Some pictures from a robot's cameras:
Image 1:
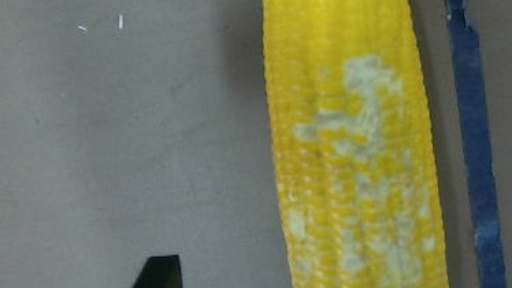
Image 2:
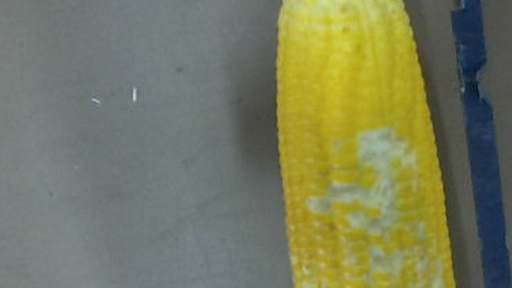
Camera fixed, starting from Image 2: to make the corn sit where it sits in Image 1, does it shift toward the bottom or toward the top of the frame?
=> toward the top
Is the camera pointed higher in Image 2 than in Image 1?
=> yes
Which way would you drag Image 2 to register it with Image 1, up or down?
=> up
